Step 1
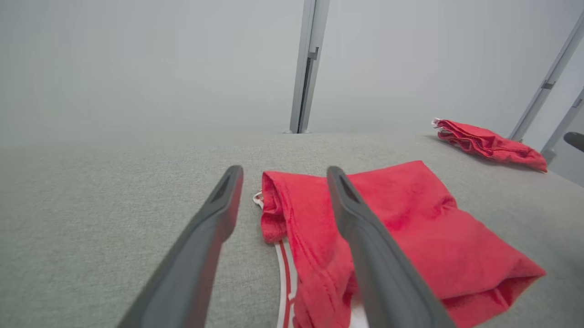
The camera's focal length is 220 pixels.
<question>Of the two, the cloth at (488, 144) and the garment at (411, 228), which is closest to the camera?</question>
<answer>The garment.</answer>
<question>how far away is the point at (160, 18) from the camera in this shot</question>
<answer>0.527 metres.</answer>
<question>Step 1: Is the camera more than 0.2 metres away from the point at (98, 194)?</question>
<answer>Yes.</answer>
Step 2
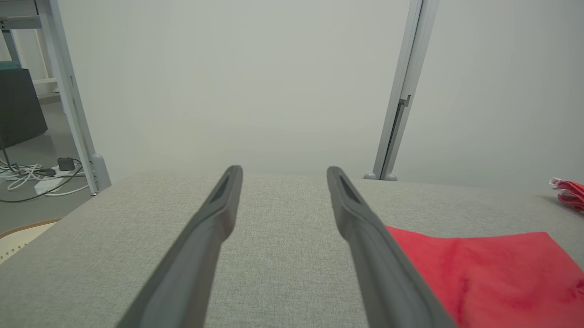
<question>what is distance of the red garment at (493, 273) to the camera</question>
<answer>0.210 metres.</answer>
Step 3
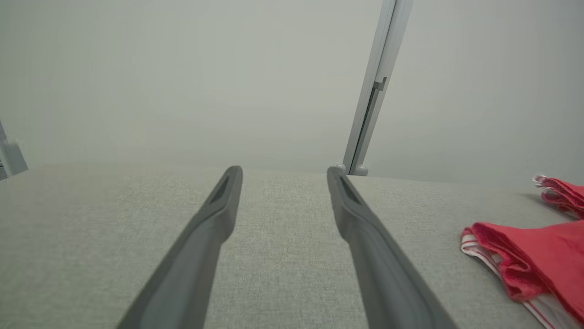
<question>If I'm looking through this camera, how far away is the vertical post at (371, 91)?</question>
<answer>0.621 metres.</answer>
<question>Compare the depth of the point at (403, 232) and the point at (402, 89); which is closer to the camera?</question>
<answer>The point at (403, 232).</answer>
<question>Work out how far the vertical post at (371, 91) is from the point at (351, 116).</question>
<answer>0.088 metres.</answer>
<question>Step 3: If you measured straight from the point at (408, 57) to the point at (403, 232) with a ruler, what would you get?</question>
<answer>0.493 metres.</answer>
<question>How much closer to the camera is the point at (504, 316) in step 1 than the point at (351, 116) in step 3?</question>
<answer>0.453 metres.</answer>
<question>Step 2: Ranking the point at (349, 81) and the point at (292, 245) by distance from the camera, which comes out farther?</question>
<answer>The point at (349, 81).</answer>
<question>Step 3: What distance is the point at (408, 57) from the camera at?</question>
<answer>0.568 metres.</answer>
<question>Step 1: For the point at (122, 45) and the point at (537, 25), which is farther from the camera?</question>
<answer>The point at (537, 25).</answer>
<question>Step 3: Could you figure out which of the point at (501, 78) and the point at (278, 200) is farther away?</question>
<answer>The point at (501, 78).</answer>
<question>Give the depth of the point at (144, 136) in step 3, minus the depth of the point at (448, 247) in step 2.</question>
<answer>0.374 metres.</answer>
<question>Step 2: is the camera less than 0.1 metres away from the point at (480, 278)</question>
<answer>No.</answer>
